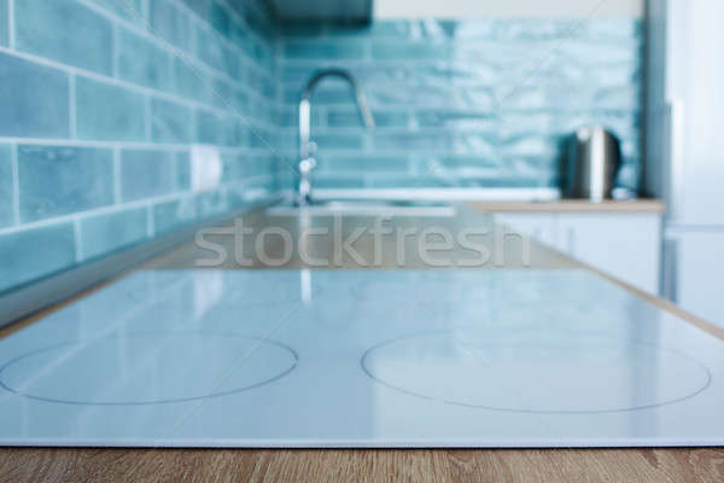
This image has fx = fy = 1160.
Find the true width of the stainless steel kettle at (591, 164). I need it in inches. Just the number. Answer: 8.7
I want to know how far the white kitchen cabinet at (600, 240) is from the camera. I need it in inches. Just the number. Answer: 134.6
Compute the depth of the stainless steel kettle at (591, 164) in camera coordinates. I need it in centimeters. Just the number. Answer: 354.5
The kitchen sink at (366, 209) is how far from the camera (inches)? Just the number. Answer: 123.9
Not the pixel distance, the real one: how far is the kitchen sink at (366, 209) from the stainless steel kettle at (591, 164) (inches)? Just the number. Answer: 32.0
